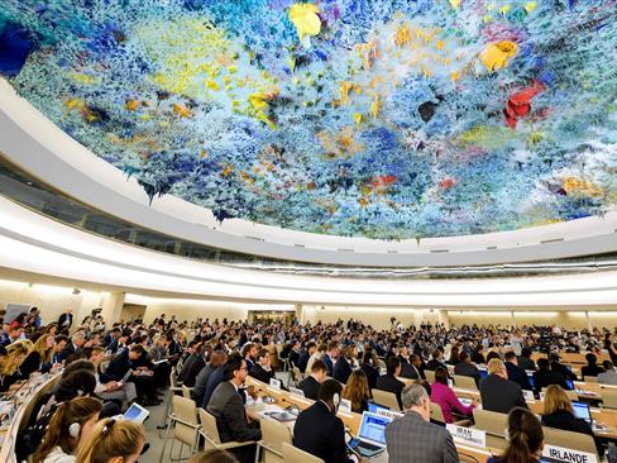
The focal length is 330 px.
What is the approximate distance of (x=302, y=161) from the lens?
25.7 feet

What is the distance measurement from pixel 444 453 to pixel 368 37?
4.98 m

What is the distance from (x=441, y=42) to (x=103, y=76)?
5343 millimetres

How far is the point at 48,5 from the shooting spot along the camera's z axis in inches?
178

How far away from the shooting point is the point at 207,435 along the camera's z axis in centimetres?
364

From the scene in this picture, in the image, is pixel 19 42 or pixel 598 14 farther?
pixel 19 42

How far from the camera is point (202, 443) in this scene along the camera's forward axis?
193 inches

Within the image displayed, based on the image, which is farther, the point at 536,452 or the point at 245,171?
the point at 245,171

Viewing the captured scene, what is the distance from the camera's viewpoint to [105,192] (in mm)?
8851

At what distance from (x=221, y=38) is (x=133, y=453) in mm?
5006

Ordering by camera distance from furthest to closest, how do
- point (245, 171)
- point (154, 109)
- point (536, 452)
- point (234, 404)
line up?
point (245, 171)
point (154, 109)
point (234, 404)
point (536, 452)

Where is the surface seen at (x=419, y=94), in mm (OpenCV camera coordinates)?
(1932, -2368, 5468)

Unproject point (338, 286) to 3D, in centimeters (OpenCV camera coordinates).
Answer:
(187, 330, 1942)

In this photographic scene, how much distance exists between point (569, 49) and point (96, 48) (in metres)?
6.89

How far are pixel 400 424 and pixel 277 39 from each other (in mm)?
5006

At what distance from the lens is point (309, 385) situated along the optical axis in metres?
5.07

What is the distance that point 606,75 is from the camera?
4655mm

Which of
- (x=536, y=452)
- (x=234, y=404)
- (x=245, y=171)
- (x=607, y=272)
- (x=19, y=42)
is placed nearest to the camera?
(x=536, y=452)

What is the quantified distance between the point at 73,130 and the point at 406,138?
22.2 ft

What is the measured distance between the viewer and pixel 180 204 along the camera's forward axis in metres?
11.2

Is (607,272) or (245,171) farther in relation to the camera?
(607,272)

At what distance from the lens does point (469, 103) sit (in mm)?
5510

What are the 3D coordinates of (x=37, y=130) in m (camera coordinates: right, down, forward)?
(-5.25, -1.97, 6.98)
